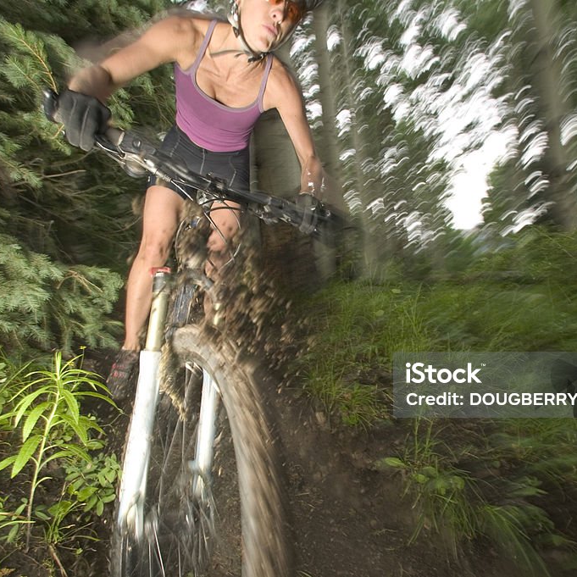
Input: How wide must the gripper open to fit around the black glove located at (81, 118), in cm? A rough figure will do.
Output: 10 cm
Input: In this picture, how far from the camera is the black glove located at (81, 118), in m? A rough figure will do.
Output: 0.67 m
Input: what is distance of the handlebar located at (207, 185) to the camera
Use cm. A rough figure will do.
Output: 71 cm
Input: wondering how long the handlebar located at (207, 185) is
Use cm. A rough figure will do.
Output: 55 cm
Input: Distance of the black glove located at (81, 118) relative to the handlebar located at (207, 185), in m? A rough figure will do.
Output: 0.22 m
